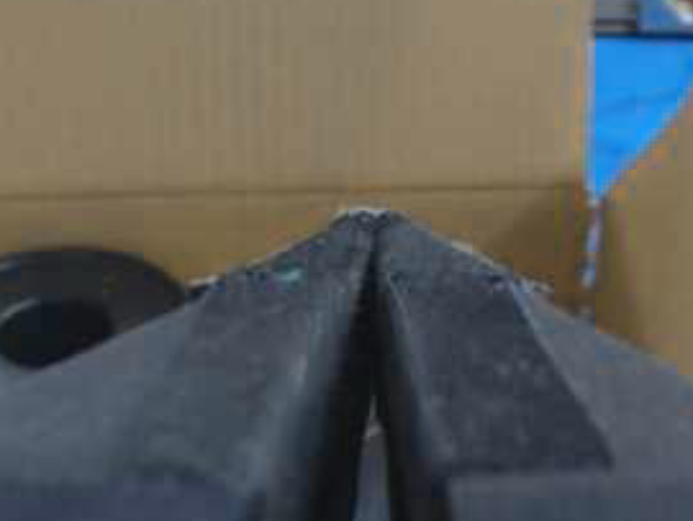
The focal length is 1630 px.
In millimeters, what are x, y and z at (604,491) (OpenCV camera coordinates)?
(12, 11, 77)

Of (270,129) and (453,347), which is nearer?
(453,347)

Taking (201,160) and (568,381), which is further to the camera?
(201,160)

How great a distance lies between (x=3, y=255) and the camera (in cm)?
49.8

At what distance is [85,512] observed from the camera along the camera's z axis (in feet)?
0.246

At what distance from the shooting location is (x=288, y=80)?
18.93 inches

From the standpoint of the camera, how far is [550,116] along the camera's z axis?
0.492 m

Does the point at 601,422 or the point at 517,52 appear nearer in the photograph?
the point at 601,422

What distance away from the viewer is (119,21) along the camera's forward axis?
470 millimetres

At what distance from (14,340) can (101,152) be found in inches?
2.57

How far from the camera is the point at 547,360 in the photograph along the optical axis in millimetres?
103

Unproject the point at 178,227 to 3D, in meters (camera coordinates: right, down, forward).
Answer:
(-0.051, -0.010, 0.499)

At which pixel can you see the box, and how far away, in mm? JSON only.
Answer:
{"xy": [252, 34], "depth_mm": 474}

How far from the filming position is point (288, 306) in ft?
0.383

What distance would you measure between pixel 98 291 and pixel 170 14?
3.24 inches

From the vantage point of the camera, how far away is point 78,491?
0.251ft

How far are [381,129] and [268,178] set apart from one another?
3.7cm
